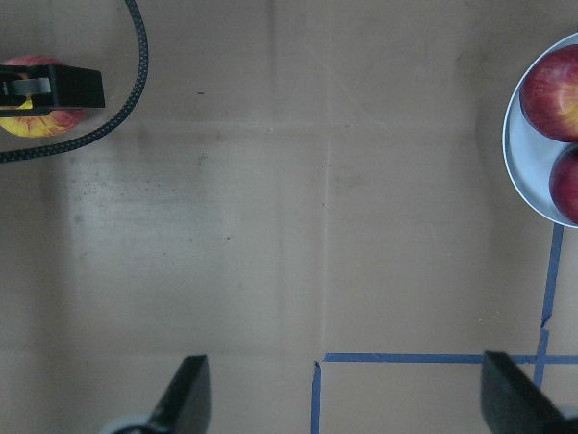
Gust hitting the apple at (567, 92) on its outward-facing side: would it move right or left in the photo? Left.
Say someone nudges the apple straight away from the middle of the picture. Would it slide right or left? Right.
